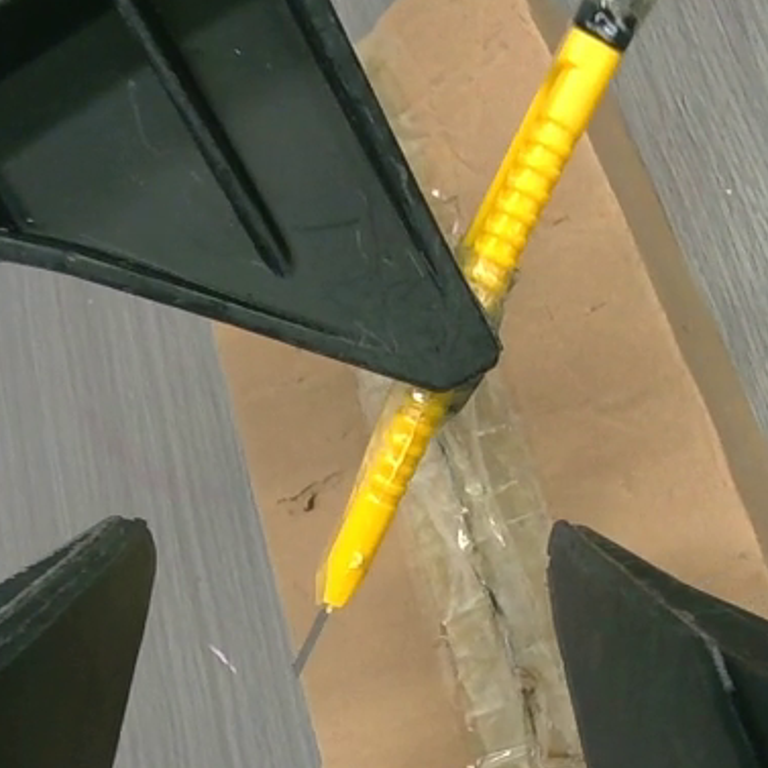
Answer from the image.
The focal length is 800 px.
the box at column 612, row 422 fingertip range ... 114 millimeters
